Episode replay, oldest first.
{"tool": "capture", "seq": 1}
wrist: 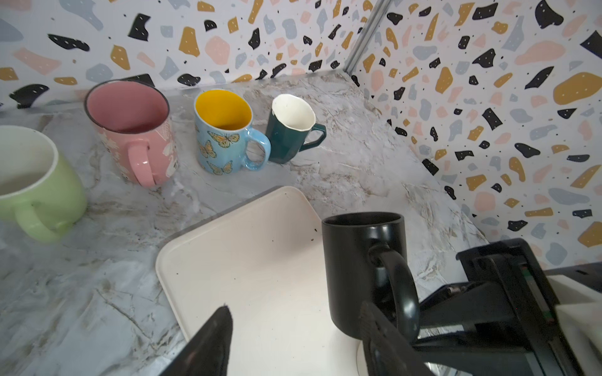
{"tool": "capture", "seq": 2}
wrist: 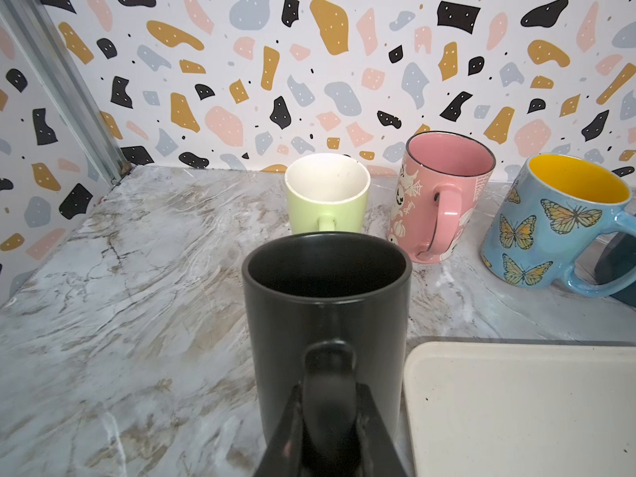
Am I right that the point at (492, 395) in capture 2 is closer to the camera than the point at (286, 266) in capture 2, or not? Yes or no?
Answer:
no
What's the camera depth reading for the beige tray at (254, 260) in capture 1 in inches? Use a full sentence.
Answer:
The z-distance from the camera to the beige tray at (254, 260) in capture 1 is 13.7 inches.
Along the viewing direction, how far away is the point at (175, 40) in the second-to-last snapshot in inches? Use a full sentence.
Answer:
The estimated depth of the point at (175, 40) in the second-to-last snapshot from the camera is 15.9 inches.
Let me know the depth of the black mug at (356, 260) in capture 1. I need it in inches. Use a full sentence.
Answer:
The z-distance from the camera to the black mug at (356, 260) in capture 1 is 7.0 inches.
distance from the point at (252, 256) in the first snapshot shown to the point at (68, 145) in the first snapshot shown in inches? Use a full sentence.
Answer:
The real-world distance between the point at (252, 256) in the first snapshot shown and the point at (68, 145) in the first snapshot shown is approximately 13.0 inches.
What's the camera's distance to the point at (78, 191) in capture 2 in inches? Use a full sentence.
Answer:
The camera depth at the point at (78, 191) in capture 2 is 17.5 inches.
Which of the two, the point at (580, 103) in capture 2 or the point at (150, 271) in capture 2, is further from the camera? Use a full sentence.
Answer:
Depth comparison of the point at (580, 103) in capture 2 and the point at (150, 271) in capture 2: the farther is the point at (580, 103) in capture 2.
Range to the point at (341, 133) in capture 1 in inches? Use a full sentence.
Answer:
The depth of the point at (341, 133) in capture 1 is 23.0 inches.
